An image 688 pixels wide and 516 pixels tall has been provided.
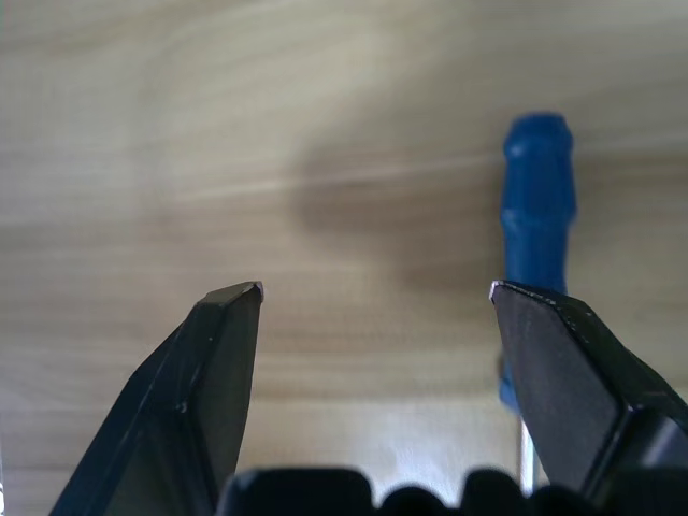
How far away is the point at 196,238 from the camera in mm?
172

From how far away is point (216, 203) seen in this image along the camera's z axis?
169 millimetres

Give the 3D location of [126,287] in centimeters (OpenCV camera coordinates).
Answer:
(-9.4, 1.1, 18.1)

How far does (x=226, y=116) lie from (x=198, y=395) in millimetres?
132

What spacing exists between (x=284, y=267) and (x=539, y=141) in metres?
0.10

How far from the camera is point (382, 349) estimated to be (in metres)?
0.15

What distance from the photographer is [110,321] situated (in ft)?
0.60

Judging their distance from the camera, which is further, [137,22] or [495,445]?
[137,22]

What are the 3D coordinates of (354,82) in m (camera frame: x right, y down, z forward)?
(0.004, -0.065, 0.153)

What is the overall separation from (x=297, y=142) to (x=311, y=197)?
2.2 centimetres

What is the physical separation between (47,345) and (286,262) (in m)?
0.12

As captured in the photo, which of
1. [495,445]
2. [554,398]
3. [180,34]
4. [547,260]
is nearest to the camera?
[554,398]

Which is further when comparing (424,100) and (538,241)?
(424,100)

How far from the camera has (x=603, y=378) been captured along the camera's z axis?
6.4 centimetres

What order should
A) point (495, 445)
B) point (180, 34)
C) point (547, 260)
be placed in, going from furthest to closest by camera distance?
point (180, 34), point (495, 445), point (547, 260)

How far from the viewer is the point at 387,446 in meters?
0.15

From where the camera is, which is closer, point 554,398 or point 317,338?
point 554,398

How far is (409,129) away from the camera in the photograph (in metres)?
0.15

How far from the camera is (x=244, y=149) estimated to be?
165mm

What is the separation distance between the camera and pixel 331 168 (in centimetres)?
15.6

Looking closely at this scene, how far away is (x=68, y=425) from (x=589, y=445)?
0.21 metres

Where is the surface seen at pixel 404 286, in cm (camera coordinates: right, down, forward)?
(2.1, 0.9, 14.9)

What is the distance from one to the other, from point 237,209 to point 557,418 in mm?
131
